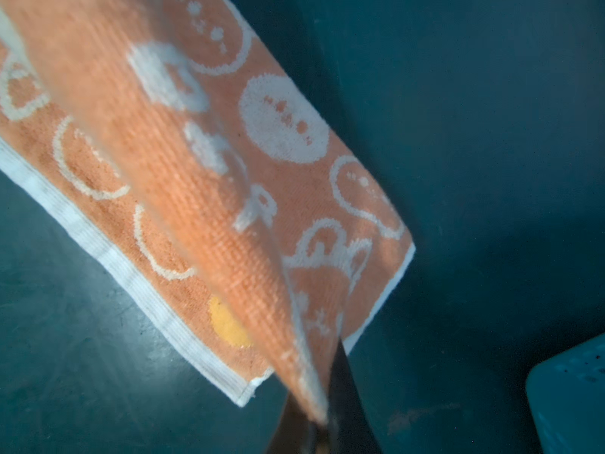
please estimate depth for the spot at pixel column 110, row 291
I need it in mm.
154 mm
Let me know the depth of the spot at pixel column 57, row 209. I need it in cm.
13.6 cm
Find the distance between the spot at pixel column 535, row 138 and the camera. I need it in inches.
6.5 in
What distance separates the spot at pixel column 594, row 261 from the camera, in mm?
174 mm
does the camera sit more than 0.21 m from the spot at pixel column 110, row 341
no
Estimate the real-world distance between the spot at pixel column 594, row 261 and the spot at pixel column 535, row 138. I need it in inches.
3.6 in
